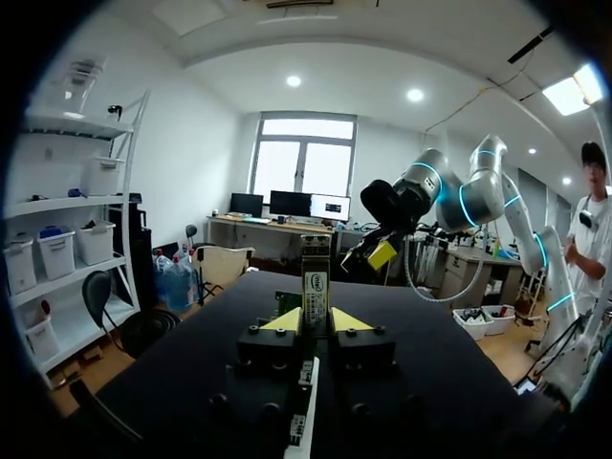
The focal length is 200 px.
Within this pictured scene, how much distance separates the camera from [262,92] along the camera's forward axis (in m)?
2.27

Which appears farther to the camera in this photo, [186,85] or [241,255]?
[186,85]

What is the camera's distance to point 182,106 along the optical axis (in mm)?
1660

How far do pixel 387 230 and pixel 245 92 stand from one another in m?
3.00

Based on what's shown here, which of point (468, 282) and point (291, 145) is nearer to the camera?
point (468, 282)

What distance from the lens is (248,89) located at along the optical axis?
7.084 ft

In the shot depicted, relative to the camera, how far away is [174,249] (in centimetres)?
200.5

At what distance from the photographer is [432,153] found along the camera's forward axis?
403 millimetres

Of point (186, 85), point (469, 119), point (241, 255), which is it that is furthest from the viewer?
point (469, 119)

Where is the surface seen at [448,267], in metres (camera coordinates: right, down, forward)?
(1.405, 0.353, 1.777)

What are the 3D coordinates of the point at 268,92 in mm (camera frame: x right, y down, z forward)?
(-666, -2005, 2279)

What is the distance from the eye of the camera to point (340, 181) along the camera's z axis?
311.7 centimetres

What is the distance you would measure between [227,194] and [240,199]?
0.869 feet

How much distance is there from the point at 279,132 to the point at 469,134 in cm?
325.0

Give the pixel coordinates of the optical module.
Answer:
(316, 277)

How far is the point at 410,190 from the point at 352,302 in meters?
0.36

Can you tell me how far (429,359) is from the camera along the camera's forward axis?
0.30 m

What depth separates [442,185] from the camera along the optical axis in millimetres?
383
